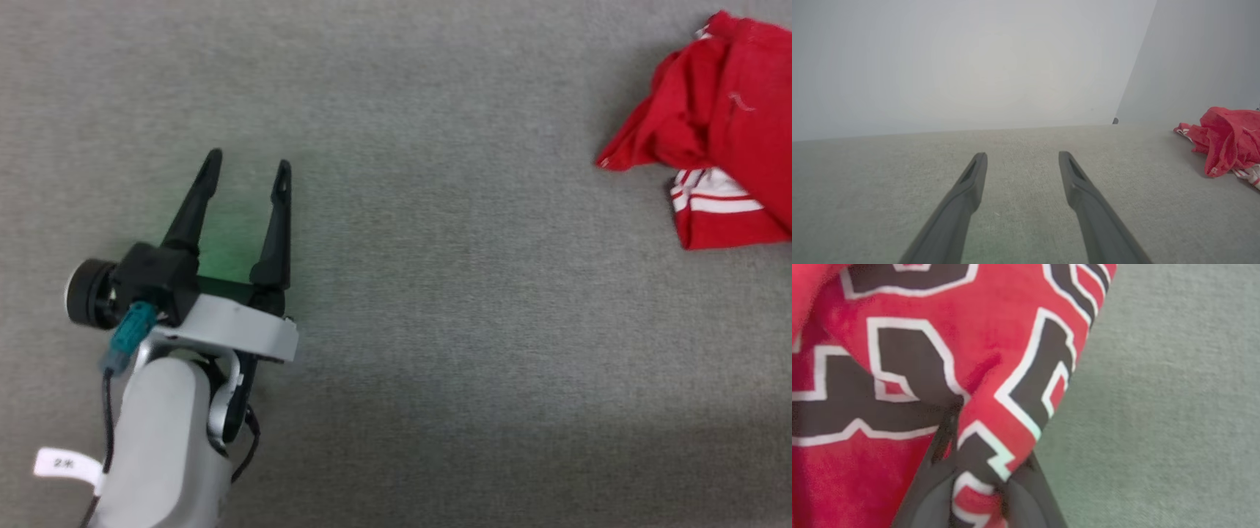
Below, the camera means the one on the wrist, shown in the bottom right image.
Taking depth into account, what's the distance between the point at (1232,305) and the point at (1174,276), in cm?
~3 centimeters
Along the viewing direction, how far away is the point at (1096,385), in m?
The depth is 0.16 meters.
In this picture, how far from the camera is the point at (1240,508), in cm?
Depth: 18 centimeters.
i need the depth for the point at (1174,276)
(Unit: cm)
About 18 centimeters from the camera.
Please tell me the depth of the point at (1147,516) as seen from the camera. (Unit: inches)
The camera is 6 inches from the point at (1147,516).
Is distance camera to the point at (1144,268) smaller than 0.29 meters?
Yep
